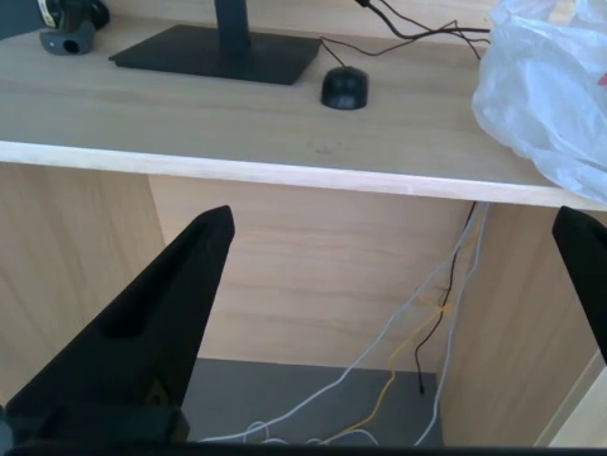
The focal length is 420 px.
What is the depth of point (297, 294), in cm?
105.2
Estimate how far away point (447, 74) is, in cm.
56.7
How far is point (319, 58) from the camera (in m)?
0.573
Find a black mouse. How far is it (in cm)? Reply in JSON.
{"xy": [345, 86], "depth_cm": 44.3}
